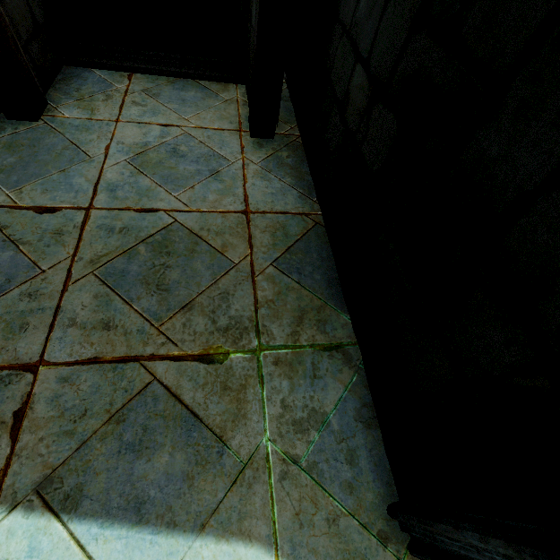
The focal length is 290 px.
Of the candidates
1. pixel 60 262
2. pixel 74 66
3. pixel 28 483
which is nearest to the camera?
pixel 28 483

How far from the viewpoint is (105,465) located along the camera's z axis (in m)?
1.36

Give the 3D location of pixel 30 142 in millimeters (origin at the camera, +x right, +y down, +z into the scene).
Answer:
(-2171, -1196, 2476)

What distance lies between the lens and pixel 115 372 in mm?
1592

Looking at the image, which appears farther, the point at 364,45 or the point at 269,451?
the point at 364,45

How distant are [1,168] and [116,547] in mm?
2738

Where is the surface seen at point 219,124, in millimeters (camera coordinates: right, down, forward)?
(-652, -1662, 3062)

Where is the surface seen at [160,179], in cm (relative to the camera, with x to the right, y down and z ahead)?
(-103, -87, 247)

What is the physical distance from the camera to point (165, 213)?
2.27 meters

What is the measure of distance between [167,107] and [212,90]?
2.16 ft

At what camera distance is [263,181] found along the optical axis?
8.75ft

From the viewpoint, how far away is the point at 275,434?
155 centimetres

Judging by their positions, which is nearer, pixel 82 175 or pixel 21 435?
pixel 21 435

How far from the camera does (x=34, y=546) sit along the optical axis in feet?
3.88

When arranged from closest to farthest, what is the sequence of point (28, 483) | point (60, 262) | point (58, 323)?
point (28, 483), point (58, 323), point (60, 262)

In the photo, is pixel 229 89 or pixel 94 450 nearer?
pixel 94 450

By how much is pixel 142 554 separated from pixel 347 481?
98cm

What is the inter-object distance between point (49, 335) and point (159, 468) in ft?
3.23

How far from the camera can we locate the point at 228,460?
1.45 meters

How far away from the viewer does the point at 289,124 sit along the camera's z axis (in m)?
3.28

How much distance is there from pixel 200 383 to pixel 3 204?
6.53 ft

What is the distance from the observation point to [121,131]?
2.75 m

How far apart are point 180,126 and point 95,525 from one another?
3142 millimetres
